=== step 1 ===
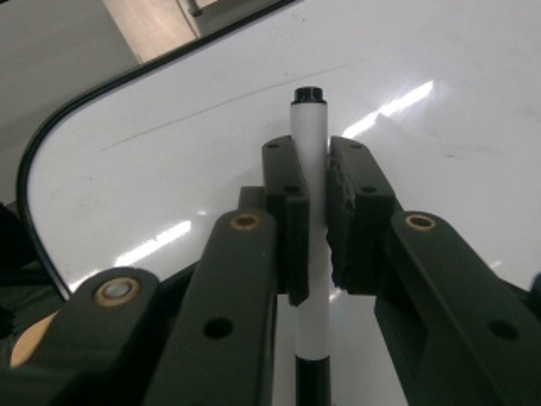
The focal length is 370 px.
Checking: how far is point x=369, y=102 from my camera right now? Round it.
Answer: About 12 centimeters
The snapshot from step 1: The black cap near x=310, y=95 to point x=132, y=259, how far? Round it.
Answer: About 7 centimeters
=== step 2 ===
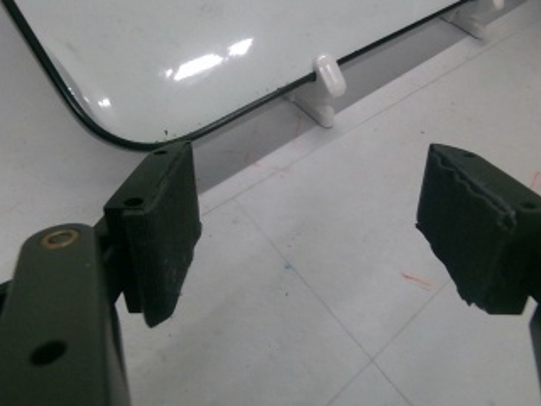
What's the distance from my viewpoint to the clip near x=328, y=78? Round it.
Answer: About 18 centimeters
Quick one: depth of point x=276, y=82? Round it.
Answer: About 17 centimeters
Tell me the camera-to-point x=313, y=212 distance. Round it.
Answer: About 18 centimeters
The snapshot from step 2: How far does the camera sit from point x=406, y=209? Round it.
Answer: About 18 centimeters
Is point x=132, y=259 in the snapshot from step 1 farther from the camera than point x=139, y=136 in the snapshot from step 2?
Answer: No
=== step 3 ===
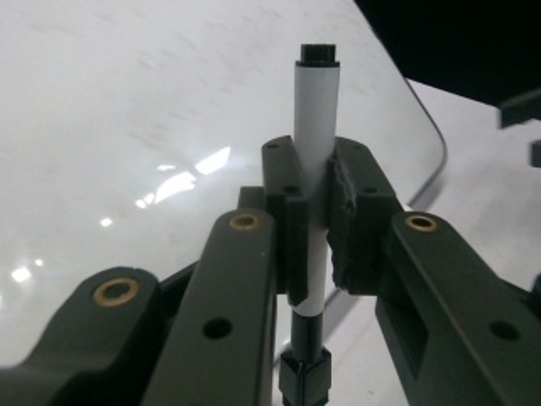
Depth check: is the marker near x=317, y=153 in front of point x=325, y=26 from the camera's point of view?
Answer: Yes
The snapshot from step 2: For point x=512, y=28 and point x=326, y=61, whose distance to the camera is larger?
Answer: Point x=512, y=28
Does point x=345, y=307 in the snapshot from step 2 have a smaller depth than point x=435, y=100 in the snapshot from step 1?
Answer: No
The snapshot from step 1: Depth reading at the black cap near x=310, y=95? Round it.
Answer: About 10 centimeters
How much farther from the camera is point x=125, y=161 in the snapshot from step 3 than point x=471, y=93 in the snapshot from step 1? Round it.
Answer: 8 centimeters
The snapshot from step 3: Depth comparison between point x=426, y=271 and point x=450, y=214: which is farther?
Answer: Point x=450, y=214
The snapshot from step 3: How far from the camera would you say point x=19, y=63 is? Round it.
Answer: About 19 centimeters
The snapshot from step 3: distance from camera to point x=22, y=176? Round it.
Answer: About 18 centimeters
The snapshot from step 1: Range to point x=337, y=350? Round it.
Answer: About 11 centimeters
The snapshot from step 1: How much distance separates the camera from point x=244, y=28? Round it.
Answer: About 12 centimeters
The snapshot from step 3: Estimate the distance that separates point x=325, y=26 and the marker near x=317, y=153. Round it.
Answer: About 26 centimeters
